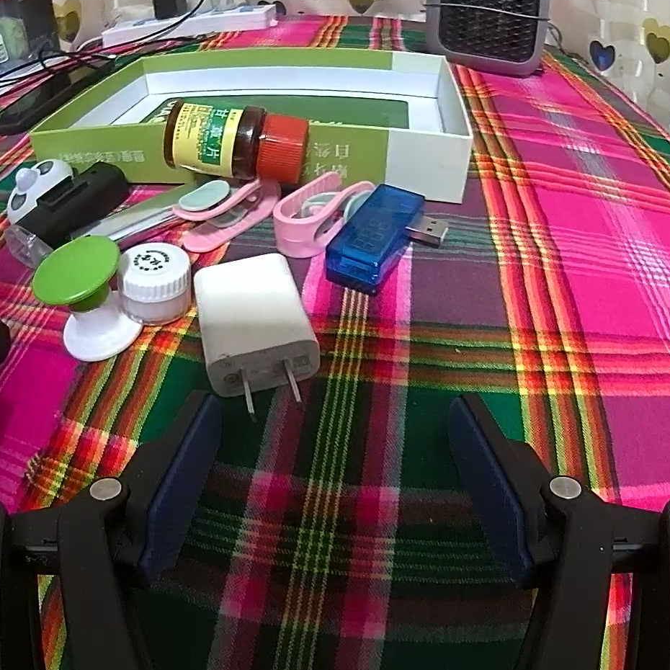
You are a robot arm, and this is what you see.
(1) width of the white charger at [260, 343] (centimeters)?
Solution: 3.1 cm
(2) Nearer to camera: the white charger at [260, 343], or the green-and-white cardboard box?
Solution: The white charger
